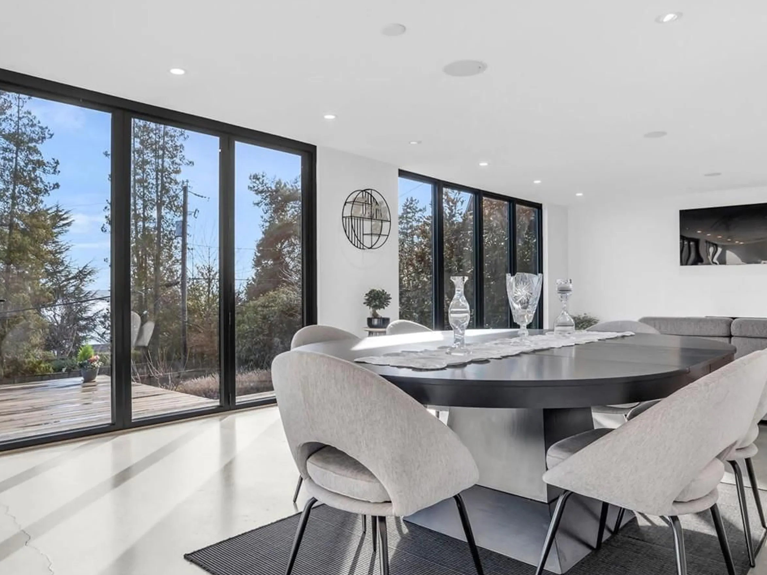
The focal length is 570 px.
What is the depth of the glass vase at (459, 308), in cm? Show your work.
Edges: (459, 275), (459, 349)
Physical size ≈ 30.1 cm
Size in the image = 349 − 275 = 74 px
Depth = focal length × physical size / size in the image = 570 × 30.1 / 74 = 231.9 cm
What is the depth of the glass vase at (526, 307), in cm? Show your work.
Edges: (528, 273), (522, 336)
Physical size ≈ 27.5 cm
Size in the image = √((528 − 522)² + (336 − 273)²) = 63 px
Depth = focal length × physical size / size in the image = 570 × 27.5 / 63 = 248.8 cm
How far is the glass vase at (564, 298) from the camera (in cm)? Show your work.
Edges: (564, 278), (564, 332)
Physical size ≈ 28.3 cm
Size in the image = 332 − 278 = 54 px
Depth = focal length × physical size / size in the image = 570 × 28.3 / 54 = 298.7 cm
